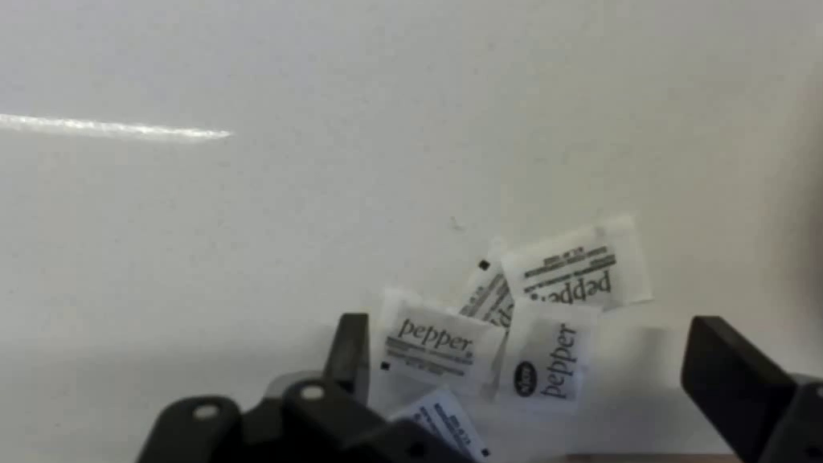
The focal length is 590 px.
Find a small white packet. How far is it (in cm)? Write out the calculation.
Position in the image: (583, 267)
Opposite edges: (511, 290), (642, 256)
Span in the image = √((642 - 511)² + (290 - 256)²) = 135 px
Actual span ≈ 3.8 cm
Depth = focal length × actual span / span in the image = 590 × 3.8 / 135 = 16.6 cm
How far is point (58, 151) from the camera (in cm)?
16.4
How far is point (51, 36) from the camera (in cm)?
15.5
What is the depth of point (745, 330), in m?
0.175
